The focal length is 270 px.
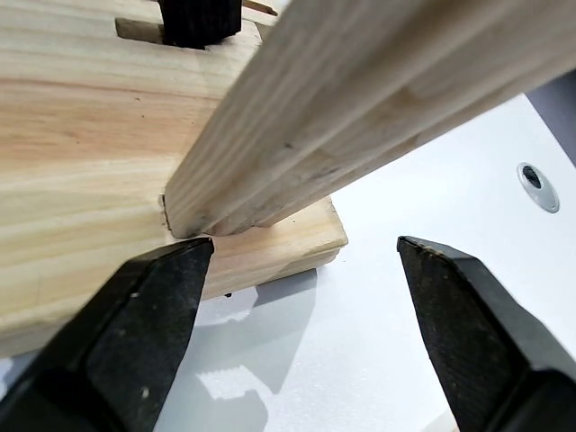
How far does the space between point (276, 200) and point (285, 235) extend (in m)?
0.038

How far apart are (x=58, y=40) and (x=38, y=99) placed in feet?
0.108

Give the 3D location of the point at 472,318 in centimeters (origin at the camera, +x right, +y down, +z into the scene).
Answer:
(3.9, 1.9, 6.0)

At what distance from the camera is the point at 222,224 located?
0.100m

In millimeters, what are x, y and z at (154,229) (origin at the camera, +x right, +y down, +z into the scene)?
(-50, 0, 99)

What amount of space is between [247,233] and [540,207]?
296 millimetres

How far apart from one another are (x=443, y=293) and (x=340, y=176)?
1.62 inches

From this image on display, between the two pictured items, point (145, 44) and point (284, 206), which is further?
point (145, 44)

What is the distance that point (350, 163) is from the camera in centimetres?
6.8

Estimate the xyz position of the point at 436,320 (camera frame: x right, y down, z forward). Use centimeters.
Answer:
(4.0, 2.5, 7.6)

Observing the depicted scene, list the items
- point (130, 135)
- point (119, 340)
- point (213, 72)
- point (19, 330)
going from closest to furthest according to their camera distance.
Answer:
point (119, 340), point (19, 330), point (130, 135), point (213, 72)

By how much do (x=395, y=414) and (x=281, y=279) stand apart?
0.087m

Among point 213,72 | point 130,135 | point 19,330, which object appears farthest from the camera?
point 213,72

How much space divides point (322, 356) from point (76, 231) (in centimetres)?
11.6

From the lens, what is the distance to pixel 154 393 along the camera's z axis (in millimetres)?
66

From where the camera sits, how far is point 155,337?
0.066m

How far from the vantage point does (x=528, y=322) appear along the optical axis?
55mm

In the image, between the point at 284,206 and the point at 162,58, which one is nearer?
the point at 284,206

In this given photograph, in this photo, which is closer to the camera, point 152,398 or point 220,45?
point 152,398

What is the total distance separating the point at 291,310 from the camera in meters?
0.141

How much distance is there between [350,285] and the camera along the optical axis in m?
0.157

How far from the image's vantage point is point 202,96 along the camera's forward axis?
13.5 cm

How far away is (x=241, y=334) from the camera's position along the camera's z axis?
0.129m
